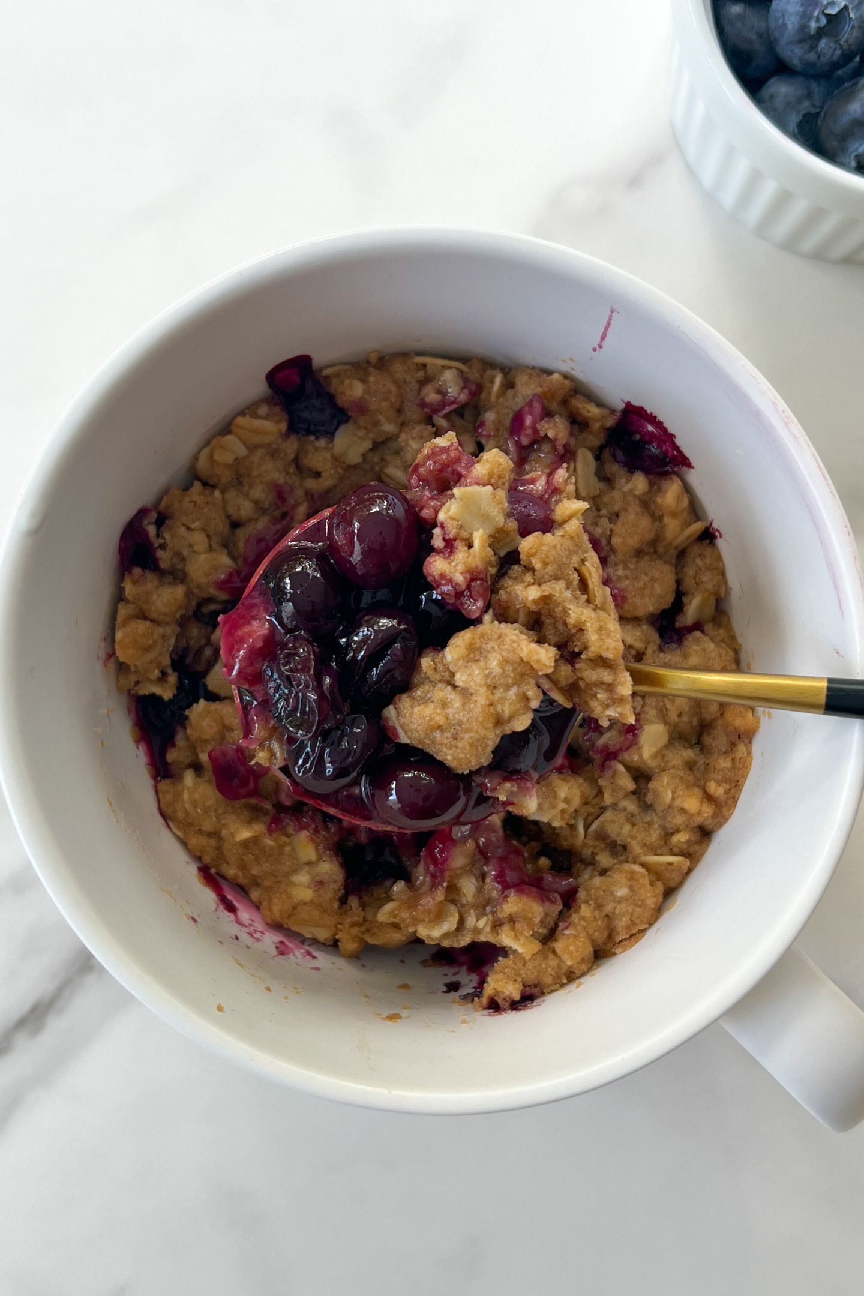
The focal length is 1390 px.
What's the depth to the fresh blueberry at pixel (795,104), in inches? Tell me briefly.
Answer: From the lens, the fresh blueberry at pixel (795,104) is about 7.2 inches away.
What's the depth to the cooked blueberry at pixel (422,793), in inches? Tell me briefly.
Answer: From the lens, the cooked blueberry at pixel (422,793) is about 6.6 inches away.
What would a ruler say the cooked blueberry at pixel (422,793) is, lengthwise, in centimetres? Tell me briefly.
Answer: The maximum extent of the cooked blueberry at pixel (422,793) is roughly 1.7 centimetres.
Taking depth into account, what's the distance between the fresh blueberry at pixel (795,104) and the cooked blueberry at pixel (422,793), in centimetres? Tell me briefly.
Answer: The fresh blueberry at pixel (795,104) and the cooked blueberry at pixel (422,793) are 10.3 centimetres apart.
